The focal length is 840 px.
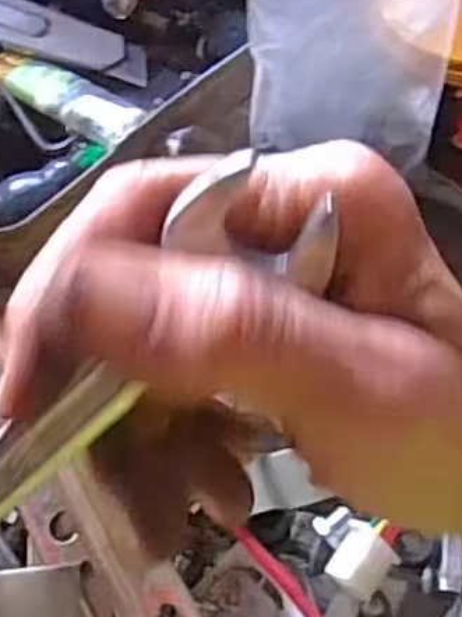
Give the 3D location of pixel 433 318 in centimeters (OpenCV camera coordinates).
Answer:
(3.6, 0.2, 15.5)

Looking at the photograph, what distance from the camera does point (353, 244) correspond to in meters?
0.150

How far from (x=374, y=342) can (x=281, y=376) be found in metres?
0.018

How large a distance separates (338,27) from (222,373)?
0.799 ft

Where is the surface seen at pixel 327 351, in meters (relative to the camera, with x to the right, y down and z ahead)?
(0.015, 0.007, 0.136)

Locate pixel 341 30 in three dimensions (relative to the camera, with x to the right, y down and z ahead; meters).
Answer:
(0.046, -0.115, 0.337)

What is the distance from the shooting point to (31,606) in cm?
21.9

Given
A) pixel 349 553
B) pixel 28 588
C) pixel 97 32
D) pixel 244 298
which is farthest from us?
pixel 97 32

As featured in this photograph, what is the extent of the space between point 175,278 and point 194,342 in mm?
12

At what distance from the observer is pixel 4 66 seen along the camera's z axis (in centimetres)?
35.5

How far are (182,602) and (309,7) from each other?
0.223 metres

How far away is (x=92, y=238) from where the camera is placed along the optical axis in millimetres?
141

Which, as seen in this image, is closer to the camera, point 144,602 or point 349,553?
point 144,602

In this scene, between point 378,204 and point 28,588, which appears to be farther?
point 28,588

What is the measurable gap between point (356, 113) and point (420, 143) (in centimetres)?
3.3

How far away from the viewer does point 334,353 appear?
0.137m

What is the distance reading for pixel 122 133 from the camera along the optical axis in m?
0.329

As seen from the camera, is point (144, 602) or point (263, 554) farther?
point (263, 554)

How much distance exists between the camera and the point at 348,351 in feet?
0.453

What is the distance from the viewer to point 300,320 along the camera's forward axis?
0.451ft

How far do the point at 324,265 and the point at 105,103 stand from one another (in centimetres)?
21.6

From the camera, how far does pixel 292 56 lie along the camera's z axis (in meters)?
0.328

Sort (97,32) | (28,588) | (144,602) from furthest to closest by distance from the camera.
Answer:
1. (97,32)
2. (144,602)
3. (28,588)
